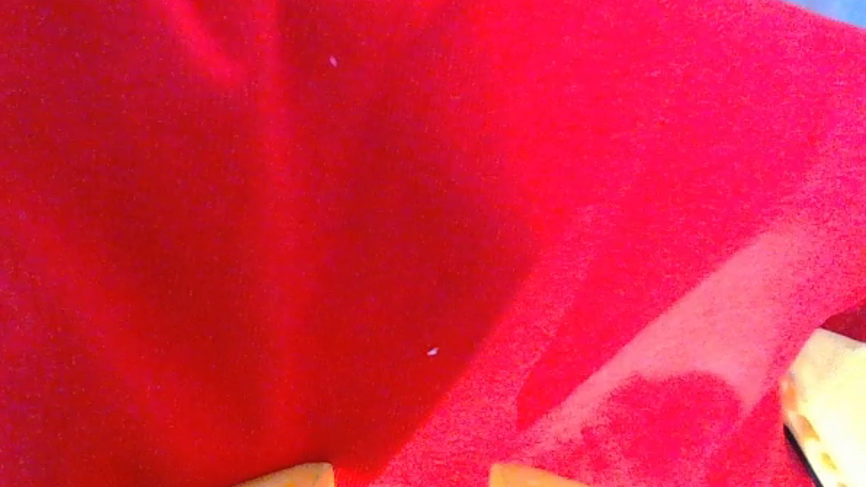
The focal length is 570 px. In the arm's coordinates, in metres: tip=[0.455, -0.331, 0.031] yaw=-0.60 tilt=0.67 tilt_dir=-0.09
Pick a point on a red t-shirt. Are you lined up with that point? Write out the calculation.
Red t-shirt: pixel (411, 208)
Where the gripper would land if it went straight down: (392, 444)
Offset right in the image ≈ 0.006 m
Offset up in the image ≈ 0.041 m
Image right, in the arm's axes = (cos(yaw), sin(yaw)) = (cos(-0.60), sin(-0.60)) = (0.825, -0.565)
Image up, in the arm's axes = (-sin(yaw), cos(yaw)) = (0.565, 0.825)
Move = offset right × image right + offset up × image up = 0.006 × (0.825, -0.565) + 0.041 × (0.565, 0.825) = (0.028, 0.030) m
Goal = tip + move = (0.455, -0.331) + (0.028, 0.030) = (0.483, -0.301) m
Distance to move = √(0.028² + 0.030²) = 0.041 m
Lined up (within 0.02 m)? 0.041 ≥ 0.02, so no
